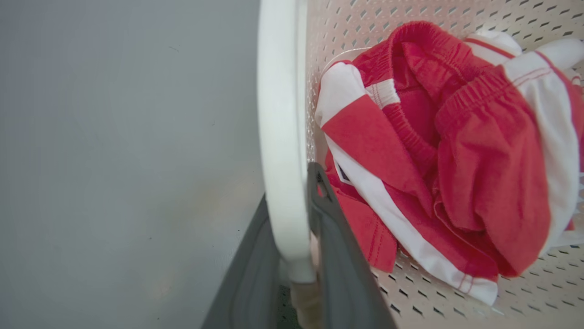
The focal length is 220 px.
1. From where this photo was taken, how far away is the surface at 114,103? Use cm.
approximately 35.4 cm
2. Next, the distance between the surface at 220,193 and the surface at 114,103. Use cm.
approximately 22.8 cm
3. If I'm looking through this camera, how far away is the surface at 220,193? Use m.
approximately 0.358 m
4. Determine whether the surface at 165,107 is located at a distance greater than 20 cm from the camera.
yes
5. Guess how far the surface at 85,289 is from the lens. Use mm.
approximately 340 mm
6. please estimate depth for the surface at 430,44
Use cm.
approximately 15.7 cm
